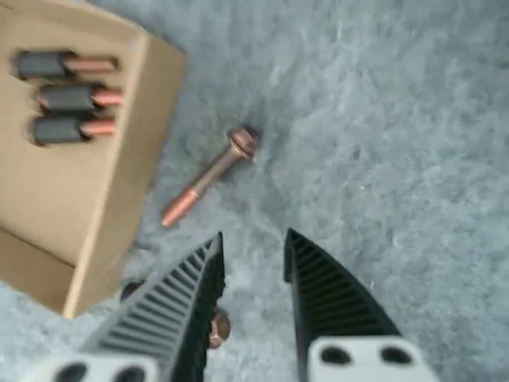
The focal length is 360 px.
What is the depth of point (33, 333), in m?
0.24
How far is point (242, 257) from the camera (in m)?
0.19
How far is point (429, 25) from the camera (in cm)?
16.4
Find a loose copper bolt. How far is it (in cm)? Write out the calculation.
Location: (211, 177)
Endpoints: (172, 225), (253, 130)
Span in the image = sqrt((253 - 172)**2 + (225 - 130)**2) = 125 px
True span ~ 7.0 cm
Depth = focal length * true span / span in the image = 360 * 7.0 / 125 = 20.2 cm
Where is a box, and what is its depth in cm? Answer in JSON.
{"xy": [88, 200], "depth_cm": 22.0}
